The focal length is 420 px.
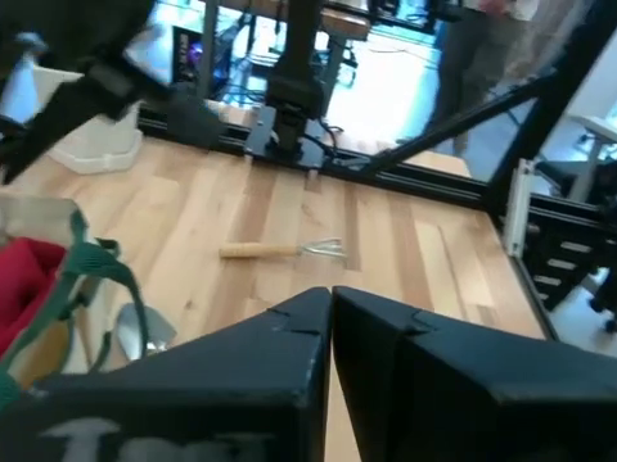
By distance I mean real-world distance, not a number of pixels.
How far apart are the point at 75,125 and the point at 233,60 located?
8.227 feet

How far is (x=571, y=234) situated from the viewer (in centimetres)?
73.3

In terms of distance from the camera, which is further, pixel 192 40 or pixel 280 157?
pixel 192 40

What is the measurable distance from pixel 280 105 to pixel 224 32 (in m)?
1.661

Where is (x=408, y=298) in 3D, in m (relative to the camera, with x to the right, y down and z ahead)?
(0.122, 0.083, 0.515)

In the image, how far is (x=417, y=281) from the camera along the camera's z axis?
0.544 m

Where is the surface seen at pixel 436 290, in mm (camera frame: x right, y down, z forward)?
(163, 77, 539)

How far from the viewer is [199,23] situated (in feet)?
7.774

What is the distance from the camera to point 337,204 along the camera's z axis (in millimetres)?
641

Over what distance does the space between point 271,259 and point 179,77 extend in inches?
88.11

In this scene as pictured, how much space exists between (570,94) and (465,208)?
22.1cm

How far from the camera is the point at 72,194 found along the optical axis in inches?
20.60

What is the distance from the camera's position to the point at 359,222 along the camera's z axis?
618 millimetres

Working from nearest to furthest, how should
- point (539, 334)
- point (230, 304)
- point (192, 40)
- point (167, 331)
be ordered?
point (167, 331) → point (230, 304) → point (539, 334) → point (192, 40)

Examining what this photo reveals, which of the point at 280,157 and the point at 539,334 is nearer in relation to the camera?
the point at 539,334

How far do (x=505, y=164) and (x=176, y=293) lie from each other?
1.768ft

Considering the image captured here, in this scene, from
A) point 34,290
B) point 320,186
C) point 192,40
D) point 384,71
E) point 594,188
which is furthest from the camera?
point 384,71

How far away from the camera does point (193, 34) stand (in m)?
2.301

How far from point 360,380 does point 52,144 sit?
207mm

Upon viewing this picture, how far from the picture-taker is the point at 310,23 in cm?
58.5

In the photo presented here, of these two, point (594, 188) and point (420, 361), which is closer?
point (420, 361)

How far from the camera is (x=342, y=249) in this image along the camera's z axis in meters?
0.559

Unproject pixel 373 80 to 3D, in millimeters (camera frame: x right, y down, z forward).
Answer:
(495, -1160, 3226)
